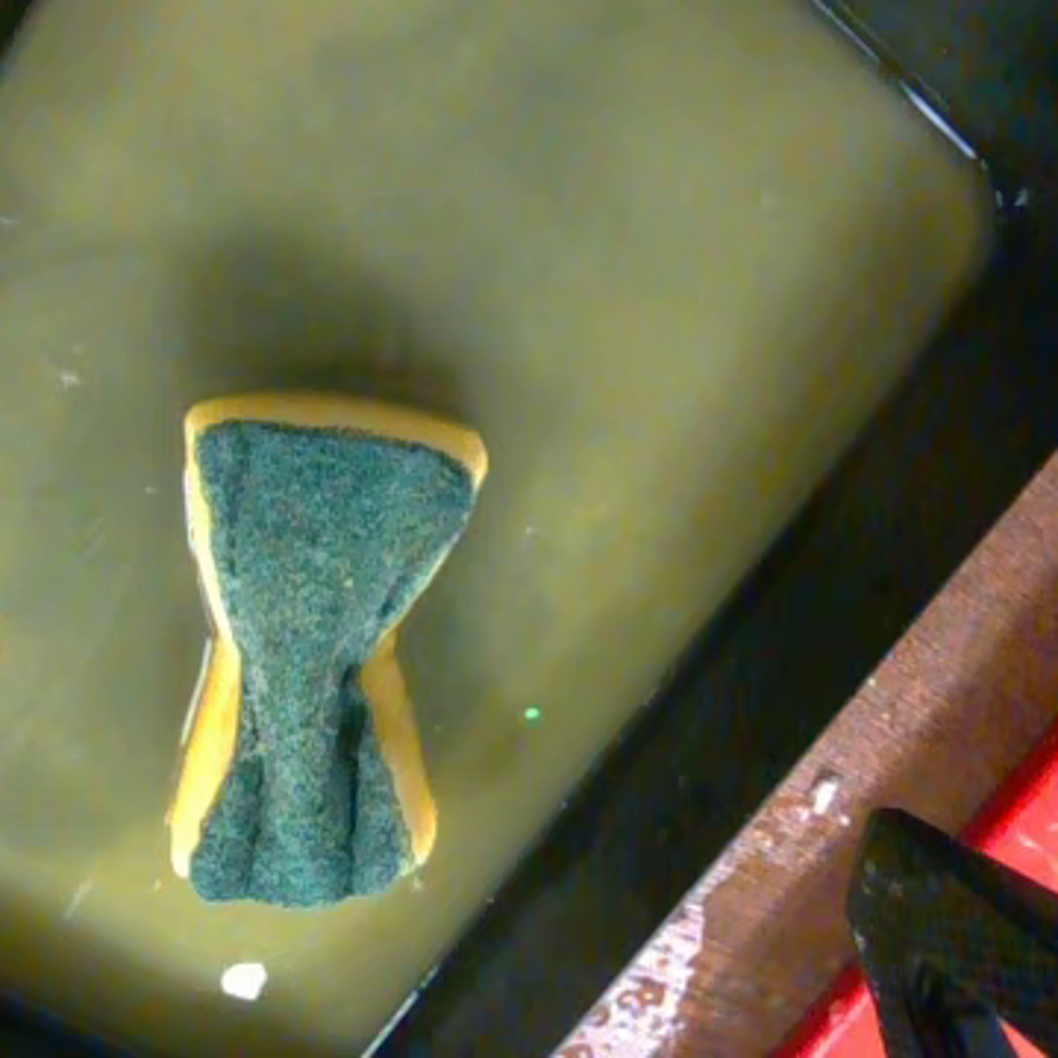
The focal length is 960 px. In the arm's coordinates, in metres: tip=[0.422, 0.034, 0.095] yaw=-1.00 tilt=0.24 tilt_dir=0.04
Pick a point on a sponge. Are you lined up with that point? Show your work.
Sponge: at (330, 480)
Spot straight below the gripper: (328, 618)
Gap right in the picture ≈ 0.001 m
Gap up in the picture ≈ 0.026 m
Picture right, in the arm's axes = (cos(yaw), sin(yaw)) = (cos(-1.00), sin(-1.00)) = (0.540, -0.841)
Picture up, in the arm's axes = (-sin(yaw), cos(yaw)) = (0.841, 0.540)
Move = gap right × picture right + gap up × picture up = 0.001 × (0.540, -0.841) + 0.026 × (0.841, 0.540) = (0.022, 0.013) m
Goal = tip + move = (0.422, 0.034) + (0.022, 0.013) = (0.444, 0.047) m
Length of the move = √(0.022² + 0.013²) = 0.026 m
Lined up (within 0.02 m)? 0.026 ≥ 0.02, so no
